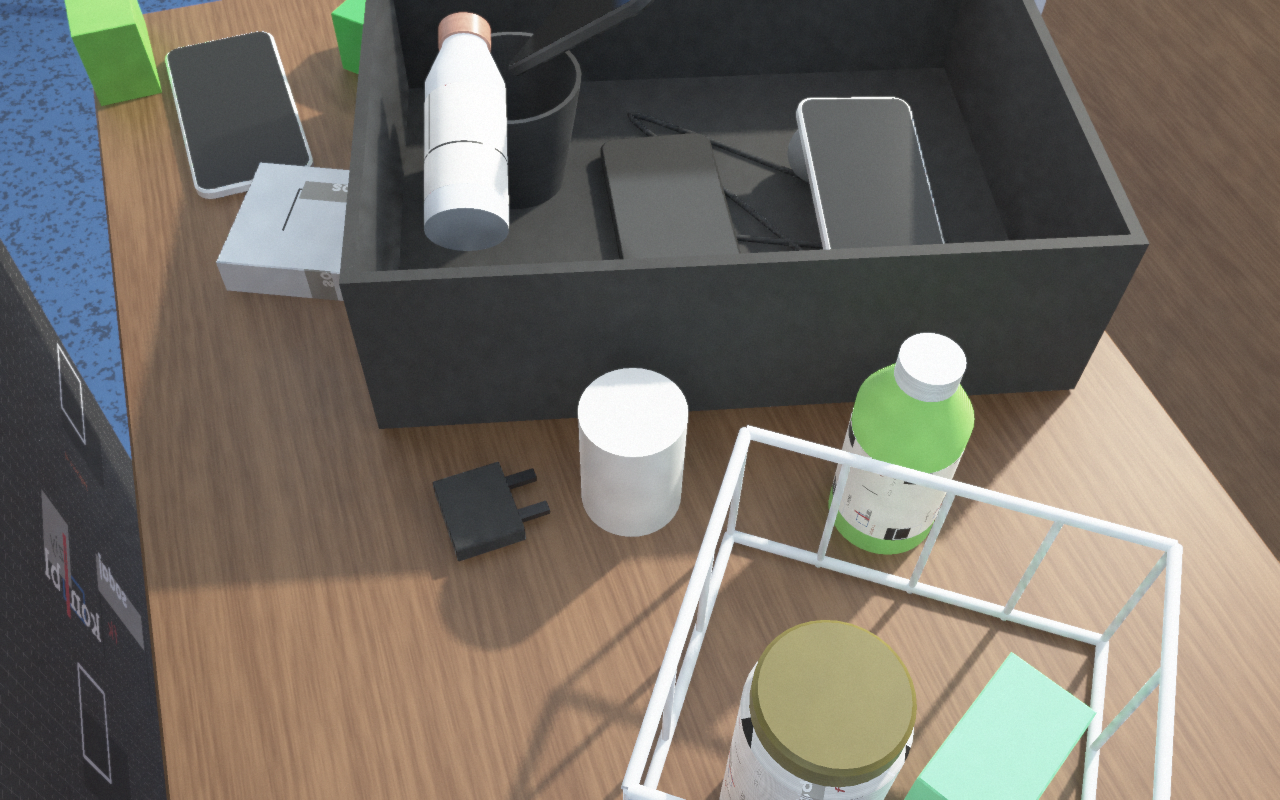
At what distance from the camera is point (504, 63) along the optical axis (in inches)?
29.56

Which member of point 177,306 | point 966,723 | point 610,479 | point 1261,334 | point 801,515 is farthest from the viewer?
point 1261,334

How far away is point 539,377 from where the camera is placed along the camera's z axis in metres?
0.633

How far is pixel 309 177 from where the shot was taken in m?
0.744

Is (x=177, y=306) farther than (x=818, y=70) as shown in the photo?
No

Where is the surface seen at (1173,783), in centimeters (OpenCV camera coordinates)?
(24.9, 17.9, 54.8)

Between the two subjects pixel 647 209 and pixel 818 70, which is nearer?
pixel 647 209

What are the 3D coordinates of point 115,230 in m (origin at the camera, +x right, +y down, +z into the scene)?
(-0.334, -0.108, 0.749)

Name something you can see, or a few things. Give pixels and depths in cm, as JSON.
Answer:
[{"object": "jar", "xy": [822, 718], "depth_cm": 42.0}, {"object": "box", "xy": [288, 233], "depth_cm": 71.4}]

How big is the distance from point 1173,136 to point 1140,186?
0.230 ft

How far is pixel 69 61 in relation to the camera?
6.576ft

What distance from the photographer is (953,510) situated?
0.635m

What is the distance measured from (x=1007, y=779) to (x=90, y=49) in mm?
718

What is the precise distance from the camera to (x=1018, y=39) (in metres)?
0.718

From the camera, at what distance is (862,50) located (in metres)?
0.837

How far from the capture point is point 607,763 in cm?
54.9

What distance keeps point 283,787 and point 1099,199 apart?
1.652 feet

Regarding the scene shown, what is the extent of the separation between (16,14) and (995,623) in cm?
211.8
